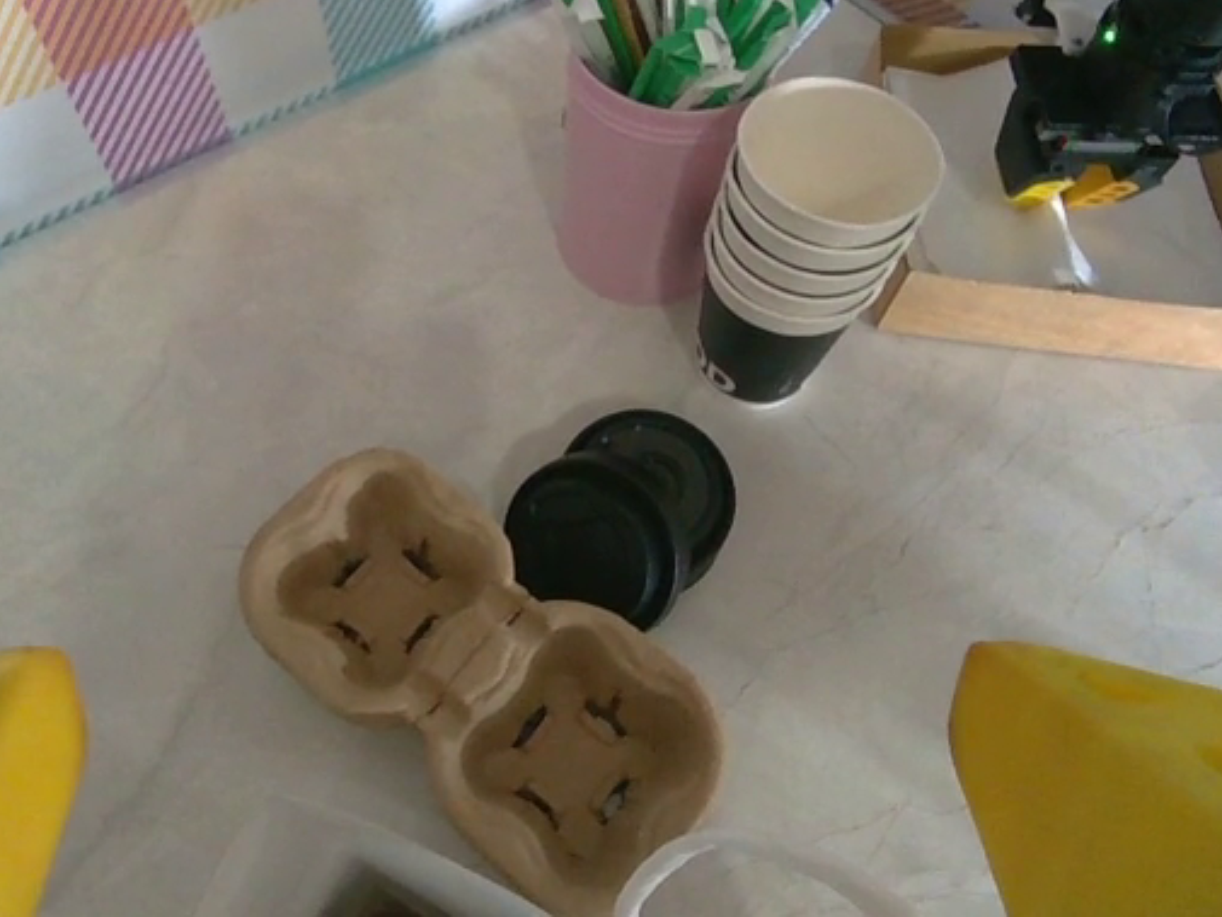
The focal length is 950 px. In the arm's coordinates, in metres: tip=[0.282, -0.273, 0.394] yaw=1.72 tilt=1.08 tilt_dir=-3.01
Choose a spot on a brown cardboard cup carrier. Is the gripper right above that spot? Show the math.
Brown cardboard cup carrier: pixel (473, 652)
Going straight down, the gripper lands: below the image
Offset right in the image ≈ -0.009 m
Offset up in the image ≈ 0.099 m
Image right, in the arm's axes = (cos(yaw), sin(yaw)) = (cos(1.72), sin(1.72)) = (-0.149, 0.989)
Image up, in the arm's axes = (-sin(yaw), cos(yaw)) = (-0.989, -0.149)
Move = offset right · image right + offset up · image up = -0.009 · (-0.149, 0.989) + 0.099 · (-0.989, -0.149) = (-0.097, -0.024) m
New position = tip + move = (0.282, -0.273) + (-0.097, -0.024) = (0.185, -0.297) m
Distance to move = √((-0.097)² + (-0.024)²) = 0.100 m
Lined up (within 0.02 m)? 0.100 ≥ 0.02, so no
